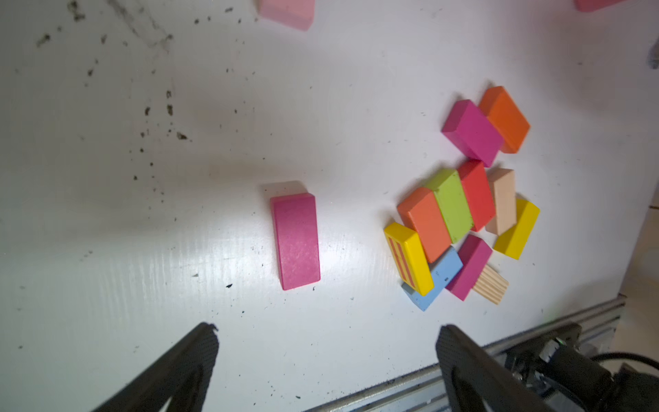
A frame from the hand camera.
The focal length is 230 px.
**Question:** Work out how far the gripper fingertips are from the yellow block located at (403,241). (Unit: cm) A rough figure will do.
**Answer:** Roughly 10 centimeters.

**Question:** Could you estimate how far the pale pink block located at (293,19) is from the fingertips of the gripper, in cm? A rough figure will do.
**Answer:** Roughly 15 centimeters.

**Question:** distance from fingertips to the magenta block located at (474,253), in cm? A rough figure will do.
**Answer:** Roughly 20 centimeters.

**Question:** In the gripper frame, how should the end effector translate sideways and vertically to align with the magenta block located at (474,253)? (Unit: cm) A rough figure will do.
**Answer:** 15 centimeters right, then 6 centimeters down.

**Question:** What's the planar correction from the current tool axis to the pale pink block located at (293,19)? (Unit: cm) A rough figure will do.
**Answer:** 2 centimeters left, then 12 centimeters up.

